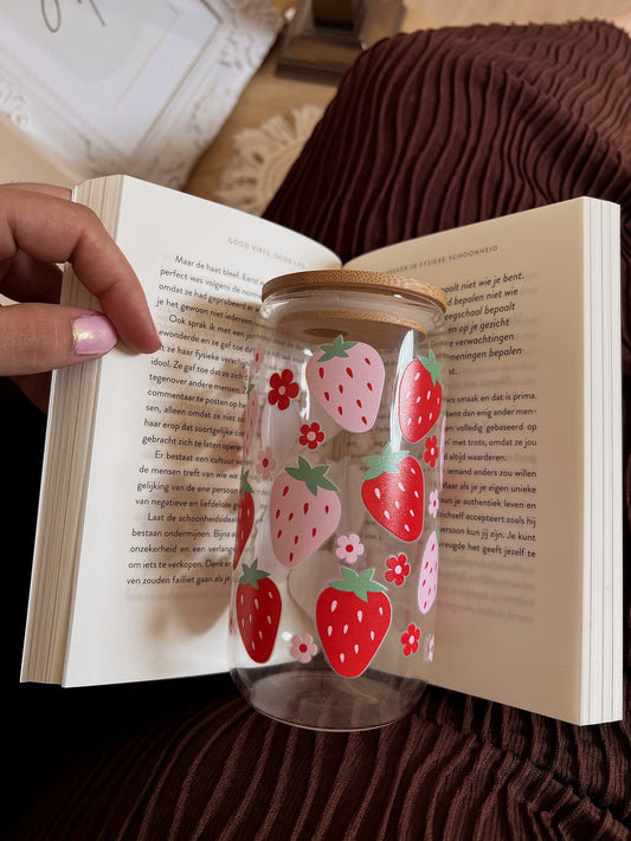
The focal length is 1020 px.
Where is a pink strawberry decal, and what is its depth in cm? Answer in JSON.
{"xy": [302, 511], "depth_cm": 35.9}
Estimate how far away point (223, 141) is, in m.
0.684
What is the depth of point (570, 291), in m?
0.367
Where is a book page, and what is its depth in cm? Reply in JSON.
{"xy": [512, 455], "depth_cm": 37.6}
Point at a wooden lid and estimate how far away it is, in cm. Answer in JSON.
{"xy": [356, 285], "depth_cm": 36.1}
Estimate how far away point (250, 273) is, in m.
0.407
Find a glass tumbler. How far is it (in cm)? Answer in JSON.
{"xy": [339, 500], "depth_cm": 36.2}
